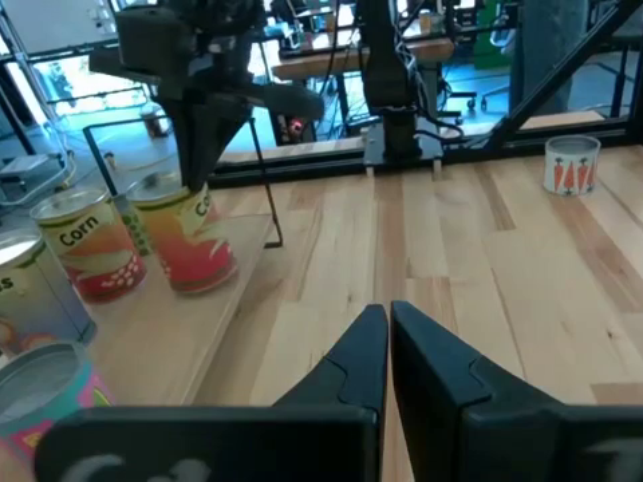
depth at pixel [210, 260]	0.41 metres
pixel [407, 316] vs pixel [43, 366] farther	pixel [43, 366]
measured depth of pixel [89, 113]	3.91 metres
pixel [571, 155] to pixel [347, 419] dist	0.57 metres
